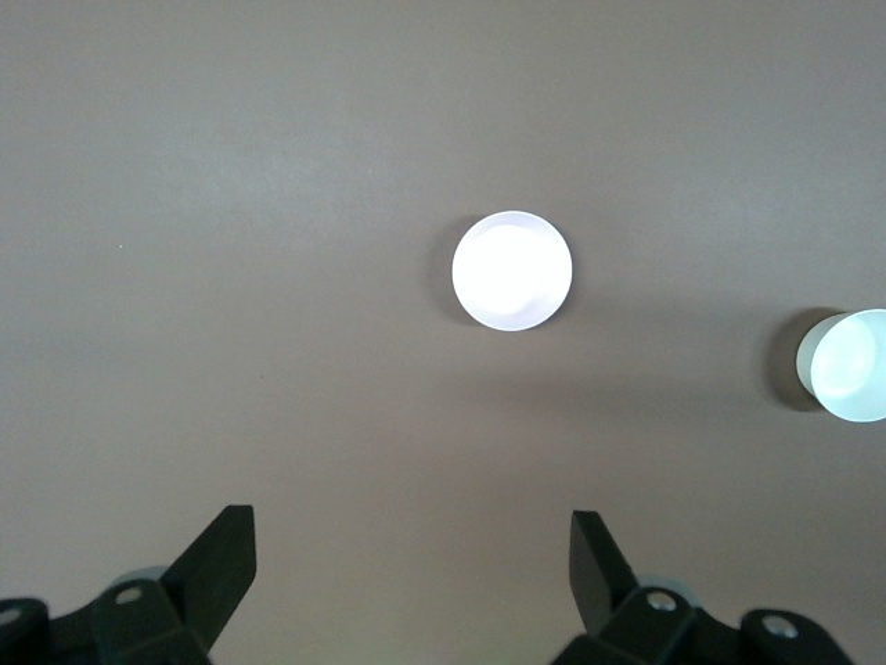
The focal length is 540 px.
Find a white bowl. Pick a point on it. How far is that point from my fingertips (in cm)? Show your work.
Where the fingertips would meet: at (413, 541), depth: about 16.4 cm
White bowl: at (847, 363), depth: about 57.0 cm
Forward = object depth - fingertip depth = 57.0 - 16.4 = 40.6 cm
Right of the fingertips: about 44.0 cm
Down from the fingertips: about -3.5 cm
Distance = sqrt(forward^2 + right^2 + down^2) = sqrt(40.6^2 + 44.0^2 + (-3.5)^2) = 60.0 cm
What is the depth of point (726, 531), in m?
0.618
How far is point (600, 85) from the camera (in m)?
0.542
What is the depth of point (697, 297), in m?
0.576
